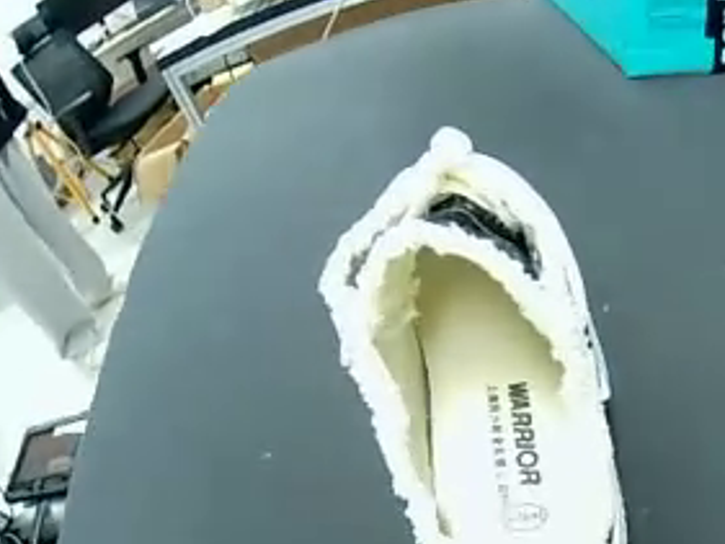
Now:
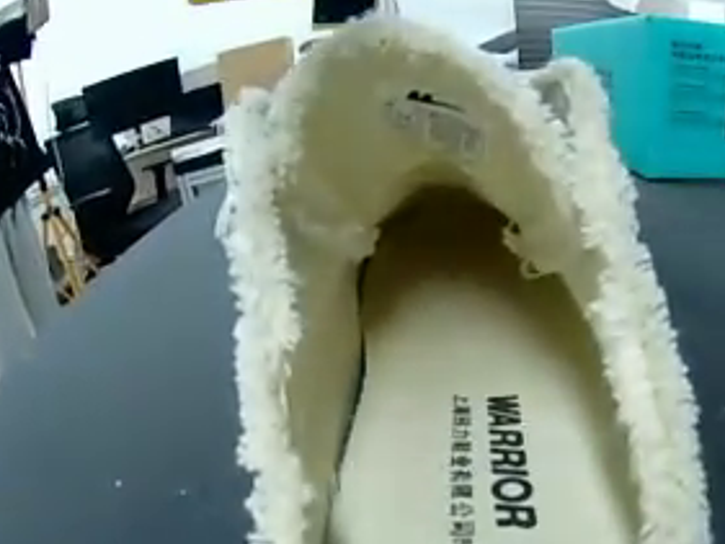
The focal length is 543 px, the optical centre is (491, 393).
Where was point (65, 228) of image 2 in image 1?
[49, 136]
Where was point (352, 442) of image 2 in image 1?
[433, 432]
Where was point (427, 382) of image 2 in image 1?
[468, 378]
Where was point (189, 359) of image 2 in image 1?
[277, 335]
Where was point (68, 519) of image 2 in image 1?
[237, 490]
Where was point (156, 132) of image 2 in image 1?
[121, 20]
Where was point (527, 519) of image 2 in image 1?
[536, 479]
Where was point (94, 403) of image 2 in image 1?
[210, 387]
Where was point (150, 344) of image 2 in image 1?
[235, 321]
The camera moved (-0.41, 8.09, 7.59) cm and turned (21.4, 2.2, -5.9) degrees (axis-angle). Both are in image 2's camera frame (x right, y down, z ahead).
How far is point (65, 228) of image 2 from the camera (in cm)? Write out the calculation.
Same point in image 1: (49, 136)
Lens distortion: too large to triangulate
Estimated depth ≈ 189.3 cm
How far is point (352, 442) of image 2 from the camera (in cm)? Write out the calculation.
Same point in image 1: (433, 432)
Lens distortion: small
Without the rotation = (433, 432) rotated by (-21.4, -2.2, 5.9) degrees = (389, 644)
Parallax in y = 644 - 442 = 202 px
Pixels from centre = 644 - 393 = 251 px
Depth = (focal length * move down - pixels from centre * move ahead) / parallax = (543 * 8.09 - 251 * 7.59) / 202 = (4392.87 - 1905.09) / 202 = 2487.78 / 202 = 12.3 cm
